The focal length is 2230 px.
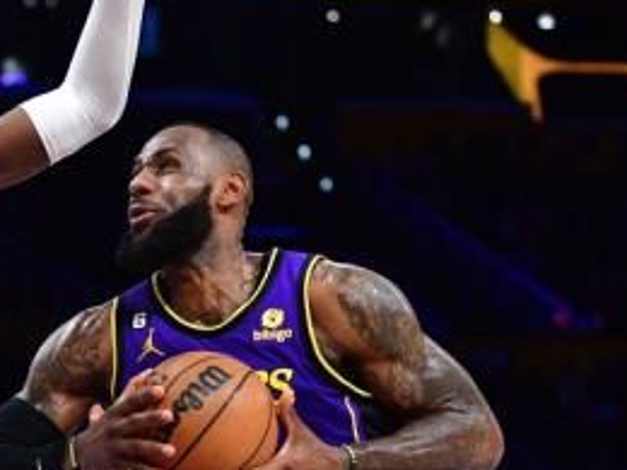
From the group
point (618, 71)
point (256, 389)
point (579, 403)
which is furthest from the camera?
point (618, 71)

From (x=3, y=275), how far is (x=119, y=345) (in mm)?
23194

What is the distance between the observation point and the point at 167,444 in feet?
16.7

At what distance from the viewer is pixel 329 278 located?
223 inches

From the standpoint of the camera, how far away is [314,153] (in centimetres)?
3267

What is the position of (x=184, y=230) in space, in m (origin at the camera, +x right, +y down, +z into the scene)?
(-0.33, -0.01, 5.67)

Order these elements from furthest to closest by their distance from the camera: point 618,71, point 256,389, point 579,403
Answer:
point 618,71 > point 579,403 > point 256,389

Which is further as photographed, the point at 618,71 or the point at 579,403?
the point at 618,71

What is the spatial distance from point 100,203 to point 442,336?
5693 mm

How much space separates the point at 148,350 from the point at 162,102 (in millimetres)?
26421

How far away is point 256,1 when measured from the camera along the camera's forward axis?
101 ft

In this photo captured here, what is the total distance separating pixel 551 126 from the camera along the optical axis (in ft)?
107

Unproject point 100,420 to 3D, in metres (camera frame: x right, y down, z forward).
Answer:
(-0.50, 0.43, 5.19)

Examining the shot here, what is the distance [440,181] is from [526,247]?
74.3 inches

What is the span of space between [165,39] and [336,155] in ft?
12.7

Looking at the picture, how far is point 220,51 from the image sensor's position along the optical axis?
3488 centimetres

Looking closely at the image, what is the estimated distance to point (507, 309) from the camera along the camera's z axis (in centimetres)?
2888

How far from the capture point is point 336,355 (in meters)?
5.60

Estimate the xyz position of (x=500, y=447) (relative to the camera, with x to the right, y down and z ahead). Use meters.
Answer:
(0.47, 0.53, 5.63)

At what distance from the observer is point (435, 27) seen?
3522 centimetres

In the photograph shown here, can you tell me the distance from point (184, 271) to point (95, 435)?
0.73 m

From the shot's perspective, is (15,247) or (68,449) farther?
(15,247)

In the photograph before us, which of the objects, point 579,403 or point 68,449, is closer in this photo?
point 68,449
